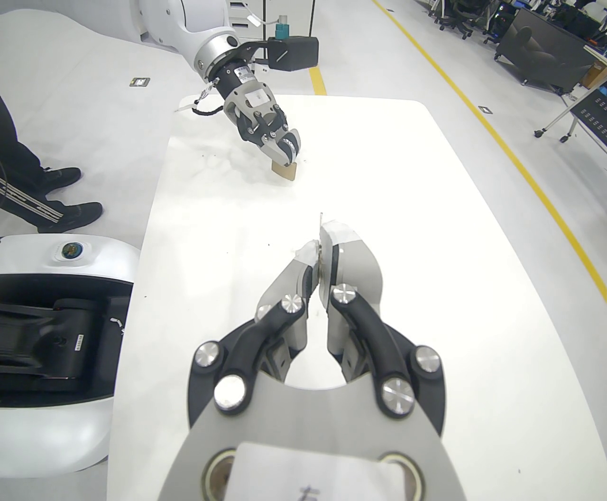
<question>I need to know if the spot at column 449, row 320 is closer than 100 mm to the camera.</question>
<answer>no</answer>
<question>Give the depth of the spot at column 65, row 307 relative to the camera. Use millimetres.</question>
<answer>approx. 579 mm</answer>
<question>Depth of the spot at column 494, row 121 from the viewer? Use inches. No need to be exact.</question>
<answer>approx. 87 in</answer>
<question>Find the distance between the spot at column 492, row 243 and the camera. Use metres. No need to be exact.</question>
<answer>approx. 0.37 m</answer>
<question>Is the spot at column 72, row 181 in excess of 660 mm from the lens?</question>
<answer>yes</answer>
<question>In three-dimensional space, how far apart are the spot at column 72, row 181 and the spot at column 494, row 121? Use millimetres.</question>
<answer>approx. 3429 mm</answer>
